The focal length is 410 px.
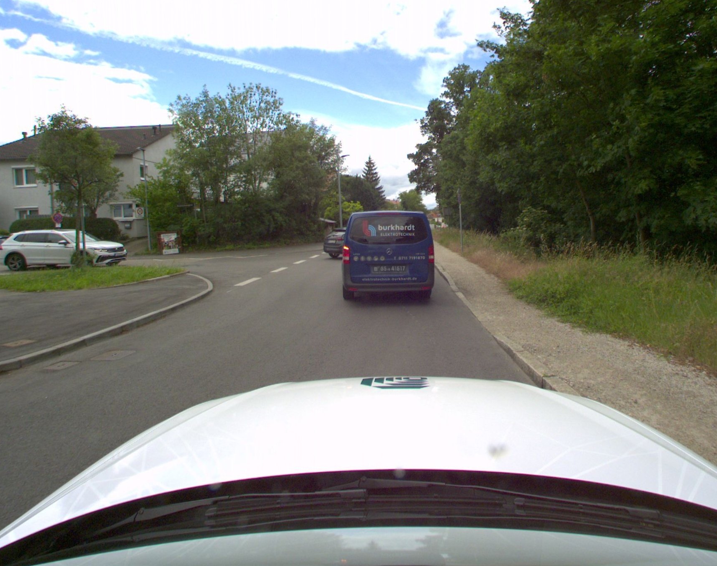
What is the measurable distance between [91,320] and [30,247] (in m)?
14.1

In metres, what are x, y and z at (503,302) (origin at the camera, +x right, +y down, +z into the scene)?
(2.74, 0.36, 7.59)

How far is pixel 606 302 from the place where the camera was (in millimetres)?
5729

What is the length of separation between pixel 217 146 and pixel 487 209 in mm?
18014

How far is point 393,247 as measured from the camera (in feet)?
25.2

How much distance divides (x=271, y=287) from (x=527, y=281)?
6.14 m

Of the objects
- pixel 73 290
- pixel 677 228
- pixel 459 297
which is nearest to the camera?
pixel 459 297

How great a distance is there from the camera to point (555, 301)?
22.3ft

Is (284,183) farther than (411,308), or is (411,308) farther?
(284,183)

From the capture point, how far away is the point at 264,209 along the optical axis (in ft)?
90.7

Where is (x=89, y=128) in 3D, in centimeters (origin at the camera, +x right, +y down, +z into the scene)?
(-886, -507, 1356)

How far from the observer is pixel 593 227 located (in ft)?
49.9

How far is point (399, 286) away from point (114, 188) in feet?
91.3

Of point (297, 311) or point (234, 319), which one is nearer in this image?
point (234, 319)

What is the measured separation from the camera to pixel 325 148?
34.1 m

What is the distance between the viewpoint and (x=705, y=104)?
324 inches

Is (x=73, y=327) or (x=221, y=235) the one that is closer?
(x=73, y=327)

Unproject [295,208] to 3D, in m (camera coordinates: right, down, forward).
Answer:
(-5.19, -6.21, 34.09)

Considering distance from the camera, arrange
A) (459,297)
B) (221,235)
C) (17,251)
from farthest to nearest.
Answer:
(221,235)
(17,251)
(459,297)

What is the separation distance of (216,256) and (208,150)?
677cm

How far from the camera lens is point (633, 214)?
37.9 feet

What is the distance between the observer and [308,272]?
1343 centimetres

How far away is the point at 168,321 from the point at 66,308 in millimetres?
2353
